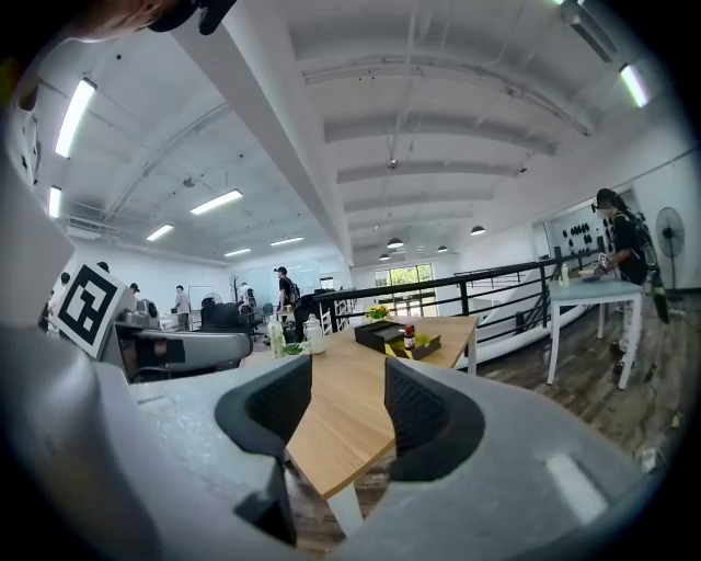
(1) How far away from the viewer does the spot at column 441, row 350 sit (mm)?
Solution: Roughly 594 mm.
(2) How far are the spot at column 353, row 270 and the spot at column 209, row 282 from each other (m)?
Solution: Approximately 5.362 m.
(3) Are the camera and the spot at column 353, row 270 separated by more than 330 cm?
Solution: yes
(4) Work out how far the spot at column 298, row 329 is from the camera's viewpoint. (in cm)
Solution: The camera is 203.8 cm from the spot at column 298, row 329.
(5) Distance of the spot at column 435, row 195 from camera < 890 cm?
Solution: yes
